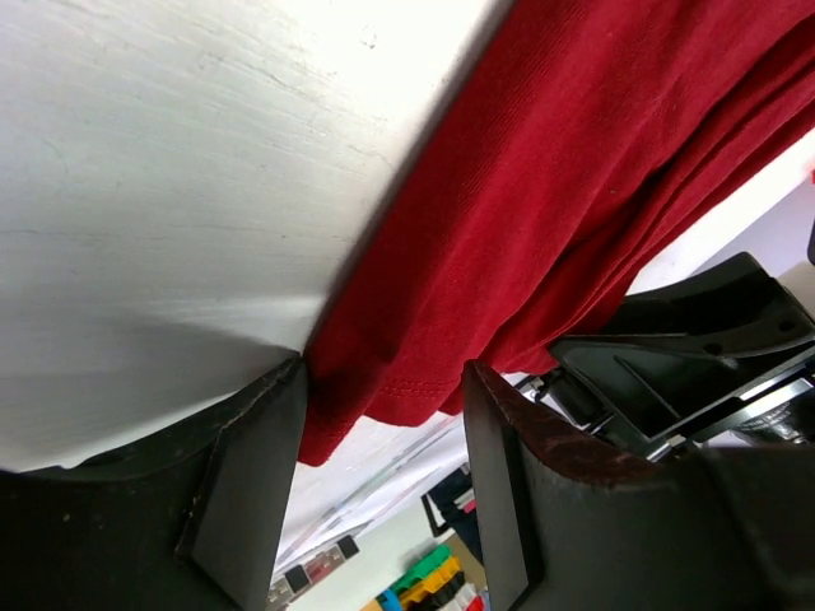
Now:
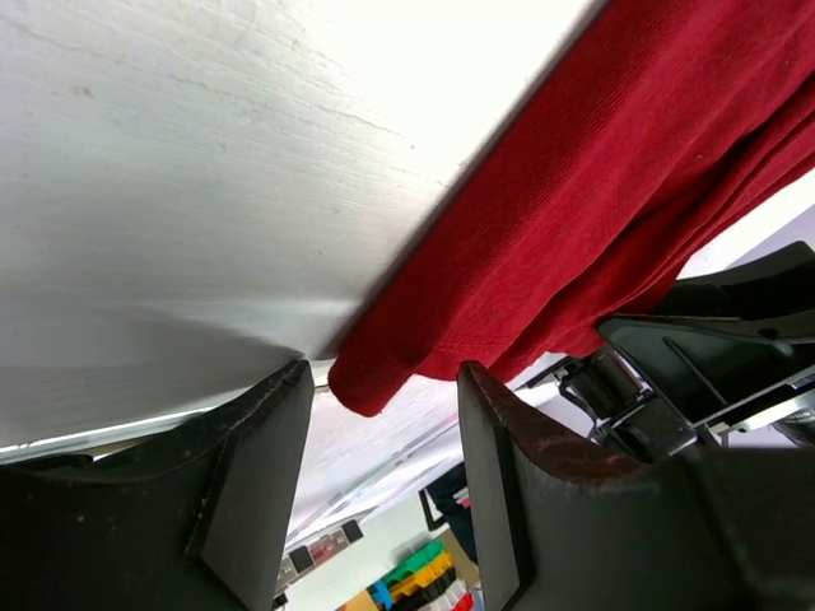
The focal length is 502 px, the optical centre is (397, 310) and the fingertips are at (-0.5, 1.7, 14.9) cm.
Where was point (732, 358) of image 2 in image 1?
[682, 373]
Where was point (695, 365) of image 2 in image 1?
[648, 382]
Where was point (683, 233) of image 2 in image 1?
[607, 265]
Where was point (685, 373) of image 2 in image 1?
[639, 390]
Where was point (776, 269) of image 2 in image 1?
[723, 280]
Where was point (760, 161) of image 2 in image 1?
[672, 194]
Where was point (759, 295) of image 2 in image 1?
[709, 307]
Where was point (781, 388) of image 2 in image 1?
[730, 401]
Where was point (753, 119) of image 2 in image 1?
[657, 157]
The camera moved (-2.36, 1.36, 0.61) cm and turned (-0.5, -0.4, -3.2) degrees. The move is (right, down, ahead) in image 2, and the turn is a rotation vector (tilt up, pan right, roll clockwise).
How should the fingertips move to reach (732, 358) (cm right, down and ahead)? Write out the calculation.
Same point in image 1: (682, 373)
Lens distortion: small
Without the rotation = (682, 373) rotated by (0.5, 0.4, 3.2) degrees = (682, 385)
Parallax in x = 682 − 732 = -50 px
Pixels from centre = 682 − 397 = 285 px
Depth = (focal length × move right − pixels from centre × move ahead) / parallax = (502 × (-2.36) − 285 × 0.61) / (-50) = (-1184.72 − 173.85) / (-50) = -1358.57 / (-50) = 27.2 cm
Right of the camera ≈ 18.4 cm
Down from the camera ≈ 2.6 cm
Offset = (right, down, depth) − fingertips = (18.4, 2.6, 27.2) − (-0.5, 1.7, 14.9) = (18.9, 0.9, 12.3) cm
Between the fingers? no
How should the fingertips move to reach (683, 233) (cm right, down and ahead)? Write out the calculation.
Same point in image 1: (607, 265)
Lens distortion: small
Without the rotation = (607, 265) rotated by (0.5, 0.4, 3.2) degrees = (614, 272)
Parallax in x = 614 − 683 = -69 px
Pixels from centre = 614 − 397 = 217 px
Depth = (focal length × move right − pixels from centre × move ahead) / parallax = (502 × (-2.36) − 217 × 0.61) / (-69) = (-1184.72 − 132.37) / (-69) = -1317.09 / (-69) = 19.1 cm
Right of the camera = (x − centre x) × depth / focal length = (683 − 397) × 19.1 / 502 = 10.9 cm
Down from the camera = (y − centre y) × depth / focal length = (233 − 310) × 19.1 / 502 = -2.9 cm
Offset = (right, down, depth) − fingertips = (10.9, -2.9, 19.1) − (-0.5, 1.7, 14.9) = (11.4, -4.6, 4.2) cm
Between the fingers? no
